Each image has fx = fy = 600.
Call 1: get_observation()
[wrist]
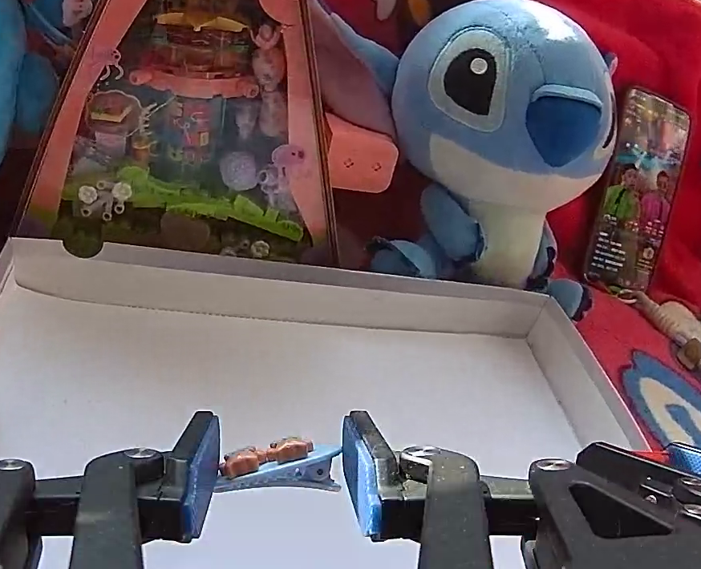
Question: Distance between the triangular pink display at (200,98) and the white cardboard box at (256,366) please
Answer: 13.2 cm

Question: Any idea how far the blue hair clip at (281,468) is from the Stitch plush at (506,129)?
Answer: 21.3 cm

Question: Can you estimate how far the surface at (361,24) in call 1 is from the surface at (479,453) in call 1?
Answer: 26.4 cm

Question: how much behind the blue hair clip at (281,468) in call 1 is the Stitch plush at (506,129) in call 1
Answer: 14.3 cm

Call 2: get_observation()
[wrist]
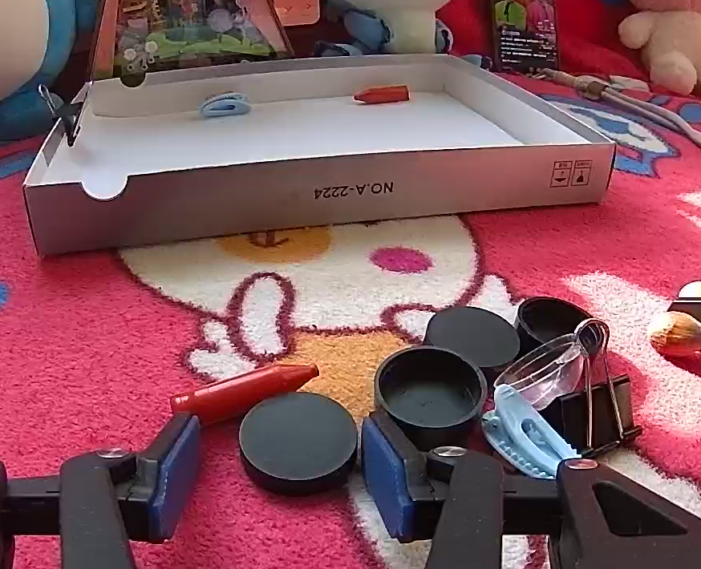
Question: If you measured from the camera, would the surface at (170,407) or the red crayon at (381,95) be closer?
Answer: the surface at (170,407)

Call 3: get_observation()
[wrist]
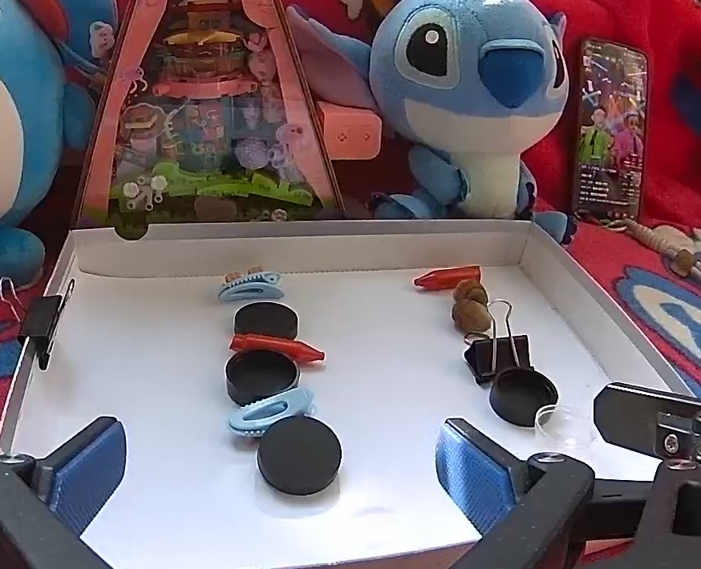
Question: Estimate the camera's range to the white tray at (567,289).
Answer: 35.3 cm

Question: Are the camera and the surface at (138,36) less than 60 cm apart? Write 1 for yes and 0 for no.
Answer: 1

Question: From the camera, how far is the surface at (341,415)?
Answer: 26.7 cm

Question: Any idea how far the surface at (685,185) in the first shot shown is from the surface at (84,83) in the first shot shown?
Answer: 48.7 cm

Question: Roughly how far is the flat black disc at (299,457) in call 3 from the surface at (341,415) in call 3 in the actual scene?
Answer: 4.3 cm

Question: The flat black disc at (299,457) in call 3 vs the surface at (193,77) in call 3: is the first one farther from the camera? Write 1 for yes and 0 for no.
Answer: 0

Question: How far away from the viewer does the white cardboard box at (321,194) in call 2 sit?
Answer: 26.5 cm

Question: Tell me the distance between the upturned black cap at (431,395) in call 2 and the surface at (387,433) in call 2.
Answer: 4.3 cm

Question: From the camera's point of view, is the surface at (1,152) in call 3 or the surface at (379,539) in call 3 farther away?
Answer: the surface at (1,152) in call 3

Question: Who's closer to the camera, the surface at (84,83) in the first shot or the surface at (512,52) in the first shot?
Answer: the surface at (84,83) in the first shot

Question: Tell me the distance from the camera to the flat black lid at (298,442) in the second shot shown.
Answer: 15.8 cm

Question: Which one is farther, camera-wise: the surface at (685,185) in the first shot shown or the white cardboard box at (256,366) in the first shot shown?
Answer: the surface at (685,185) in the first shot shown

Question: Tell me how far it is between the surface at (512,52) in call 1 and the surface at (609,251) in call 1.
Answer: 23.1 cm

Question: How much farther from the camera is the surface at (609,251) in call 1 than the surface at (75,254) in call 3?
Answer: 13.0 cm

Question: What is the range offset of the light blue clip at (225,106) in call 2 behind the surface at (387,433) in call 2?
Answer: 29.2 cm

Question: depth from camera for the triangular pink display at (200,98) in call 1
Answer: 27.3 cm

